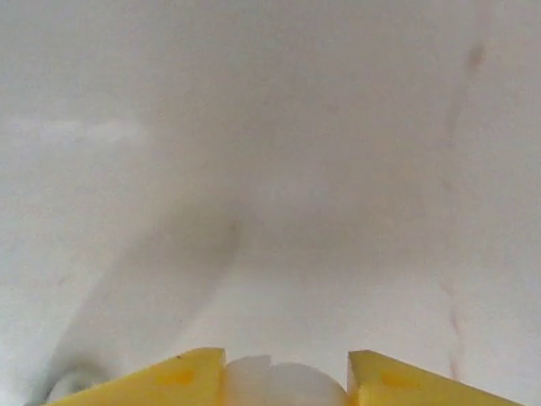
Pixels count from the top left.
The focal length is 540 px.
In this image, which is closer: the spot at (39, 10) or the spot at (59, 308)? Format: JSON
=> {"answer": "spot at (39, 10)"}
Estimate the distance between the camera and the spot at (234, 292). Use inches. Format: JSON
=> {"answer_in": 4.2}
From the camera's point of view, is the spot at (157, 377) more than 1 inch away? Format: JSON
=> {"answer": true}
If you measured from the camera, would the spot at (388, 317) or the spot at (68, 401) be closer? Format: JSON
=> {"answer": "spot at (68, 401)"}
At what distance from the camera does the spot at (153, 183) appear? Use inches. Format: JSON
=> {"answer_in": 3.7}
